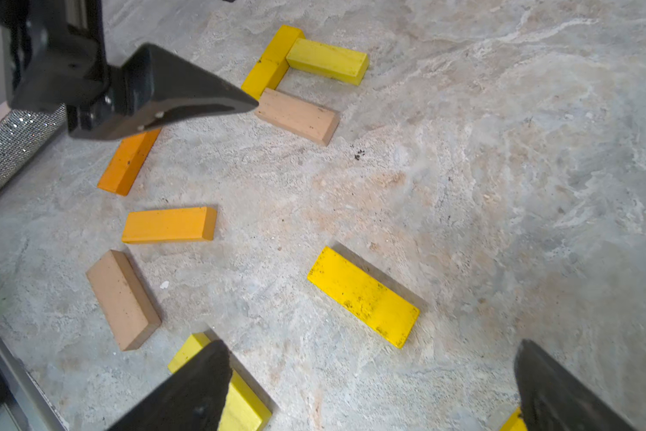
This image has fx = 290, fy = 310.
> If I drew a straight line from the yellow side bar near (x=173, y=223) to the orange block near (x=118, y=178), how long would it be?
About 9.9 centimetres.
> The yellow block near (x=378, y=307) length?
About 9.0 centimetres.
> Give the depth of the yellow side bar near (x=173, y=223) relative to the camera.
About 28.8 centimetres.
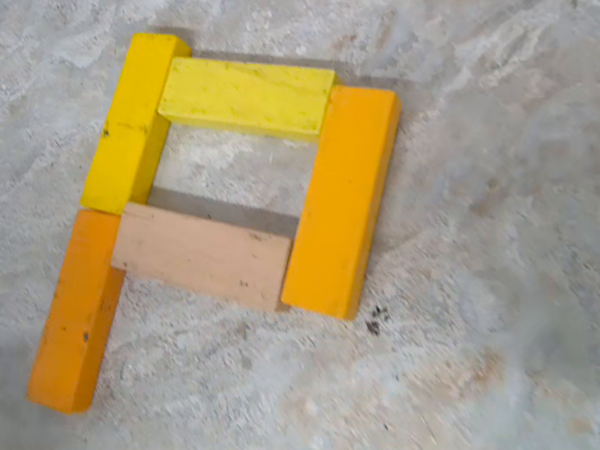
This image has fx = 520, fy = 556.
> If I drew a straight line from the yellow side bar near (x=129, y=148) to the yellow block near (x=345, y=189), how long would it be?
About 11.9 centimetres.
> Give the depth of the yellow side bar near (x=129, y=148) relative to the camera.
About 26.6 centimetres.
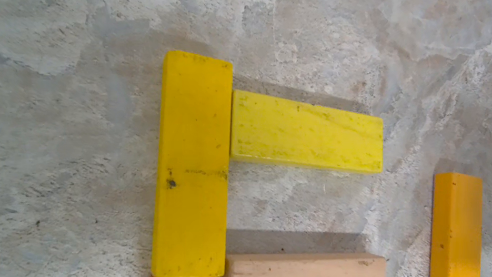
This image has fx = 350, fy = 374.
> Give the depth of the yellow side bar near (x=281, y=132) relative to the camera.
About 16.6 centimetres.
